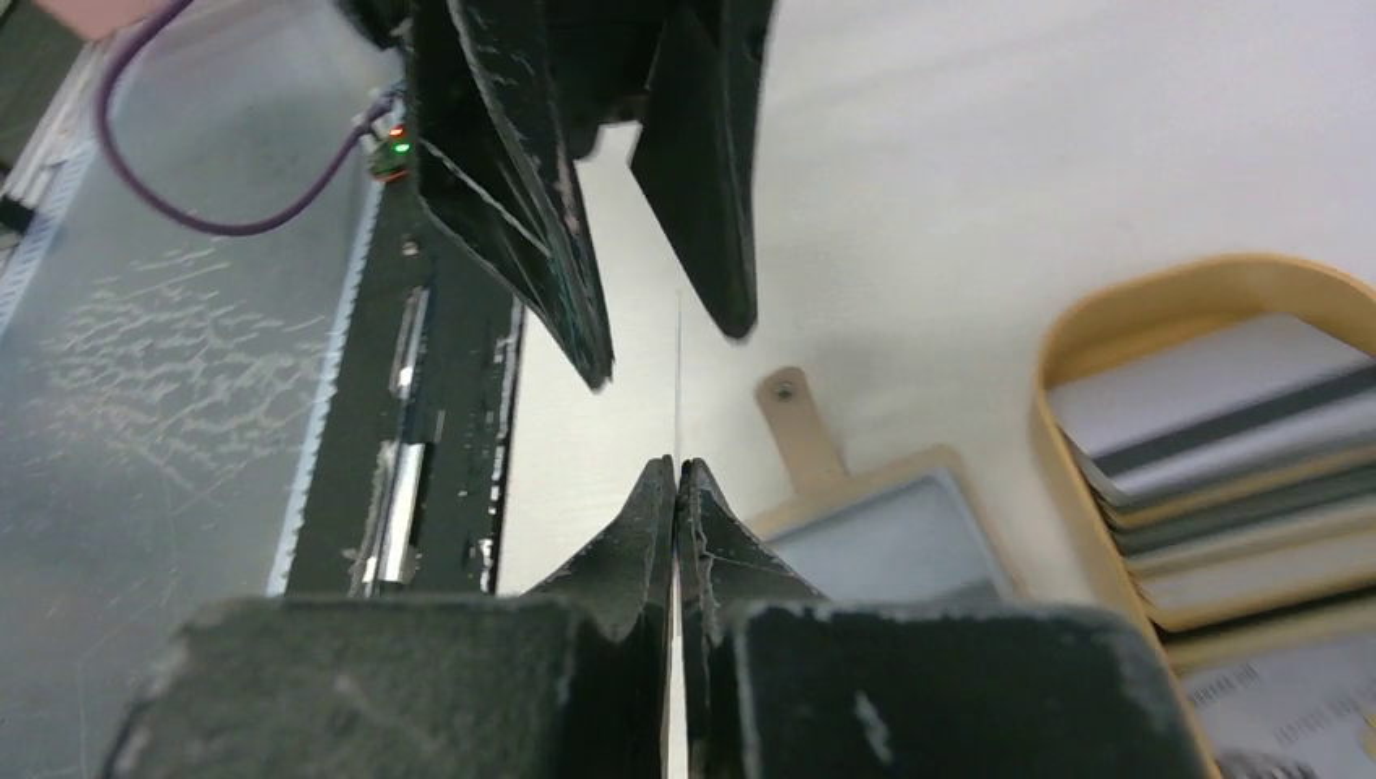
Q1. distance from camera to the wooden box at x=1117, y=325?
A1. around 24.6 cm

